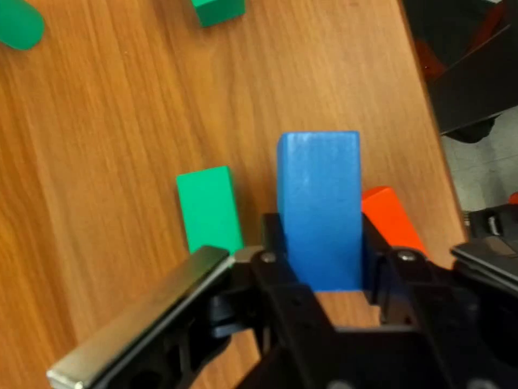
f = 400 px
Prompt: how long the blue block at (318, 155) in real life
(Unit: cm)
Response: I'd put the blue block at (318, 155) at 6.1 centimeters.

Prompt: Does the blue block at (318, 155) measure less than 5 centimeters from side to side? Return a boolean.
Response: true

Prompt: Identify the one closer to the camera: the orange block at (383, 209) or the blue block at (318, 155).
Response: Going with the blue block.

